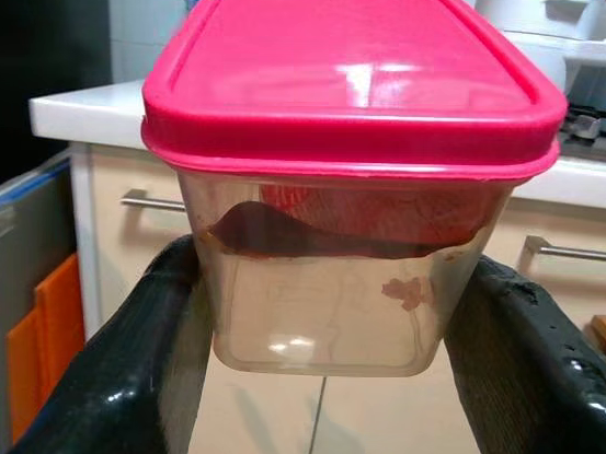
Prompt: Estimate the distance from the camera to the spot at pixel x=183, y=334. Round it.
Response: 0.07 m.

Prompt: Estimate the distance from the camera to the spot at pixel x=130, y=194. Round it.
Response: 0.45 m.

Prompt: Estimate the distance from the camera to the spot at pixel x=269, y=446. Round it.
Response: 0.60 m.

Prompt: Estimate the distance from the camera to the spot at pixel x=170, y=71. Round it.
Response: 0.07 m.

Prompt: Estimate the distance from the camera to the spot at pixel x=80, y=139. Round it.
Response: 0.43 m.

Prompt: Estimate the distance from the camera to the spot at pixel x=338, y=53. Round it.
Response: 0.08 m.

